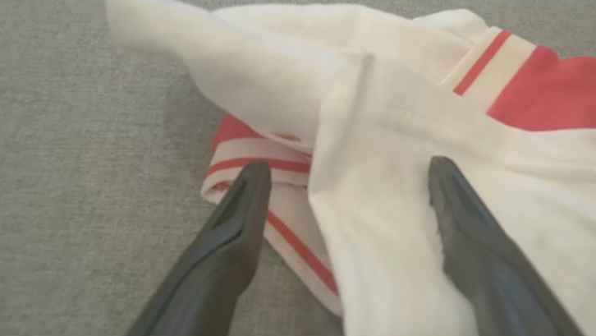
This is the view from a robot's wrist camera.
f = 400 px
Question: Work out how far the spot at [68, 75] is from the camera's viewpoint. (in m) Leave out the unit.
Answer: 0.165

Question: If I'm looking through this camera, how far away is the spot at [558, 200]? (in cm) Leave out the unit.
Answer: 9.8

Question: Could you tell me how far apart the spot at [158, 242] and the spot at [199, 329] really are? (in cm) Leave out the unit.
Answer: 6.6

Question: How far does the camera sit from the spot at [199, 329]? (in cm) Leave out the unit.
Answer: 6.9

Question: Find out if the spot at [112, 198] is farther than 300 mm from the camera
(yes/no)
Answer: no

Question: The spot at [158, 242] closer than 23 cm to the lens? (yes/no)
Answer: yes

